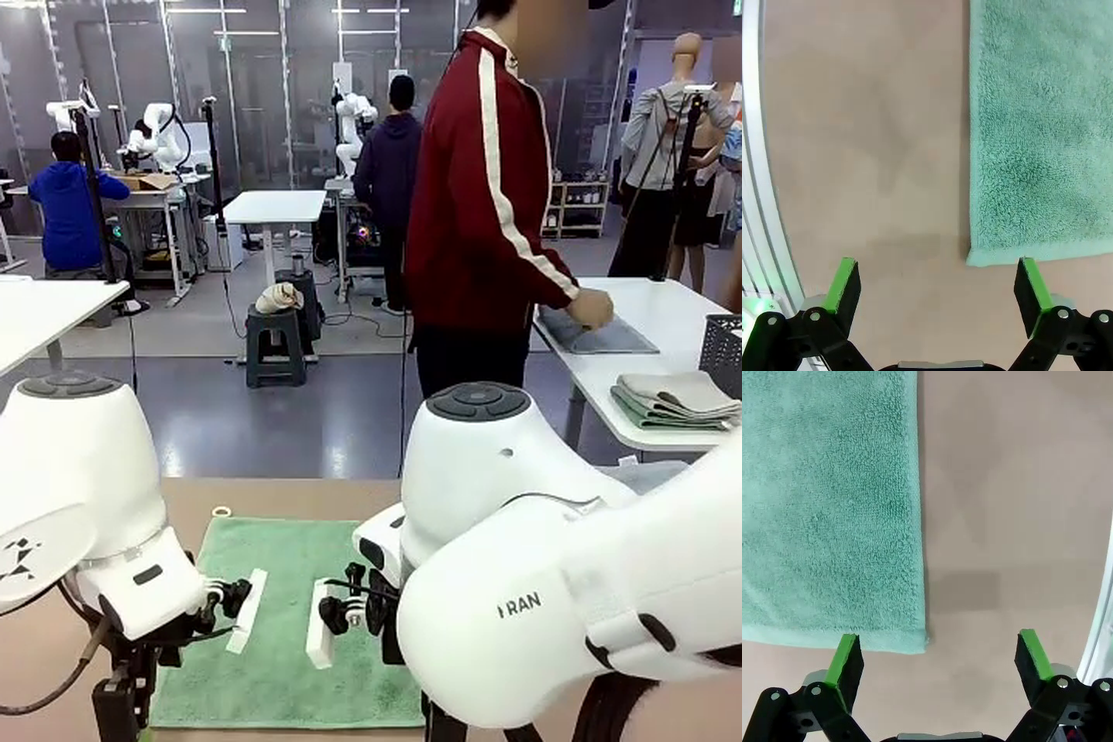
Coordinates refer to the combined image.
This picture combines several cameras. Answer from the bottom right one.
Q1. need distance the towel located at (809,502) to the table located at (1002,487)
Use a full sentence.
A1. The towel located at (809,502) and the table located at (1002,487) are 122 mm apart.

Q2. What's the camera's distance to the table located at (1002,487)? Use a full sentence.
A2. Along the camera's viewing axis, the table located at (1002,487) is 161 mm out.

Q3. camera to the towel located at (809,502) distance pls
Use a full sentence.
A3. In camera coordinates, the towel located at (809,502) has a depth of 169 mm.

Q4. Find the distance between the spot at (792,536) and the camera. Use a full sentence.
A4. In camera coordinates, the spot at (792,536) has a depth of 177 mm.

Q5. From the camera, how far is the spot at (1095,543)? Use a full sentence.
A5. The spot at (1095,543) is at a depth of 168 mm.

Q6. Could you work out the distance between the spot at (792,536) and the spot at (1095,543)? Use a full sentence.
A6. The Euclidean distance from the spot at (792,536) to the spot at (1095,543) measures 208 mm.

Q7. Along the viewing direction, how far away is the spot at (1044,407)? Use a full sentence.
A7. The spot at (1044,407) has a depth from the camera of 142 mm.

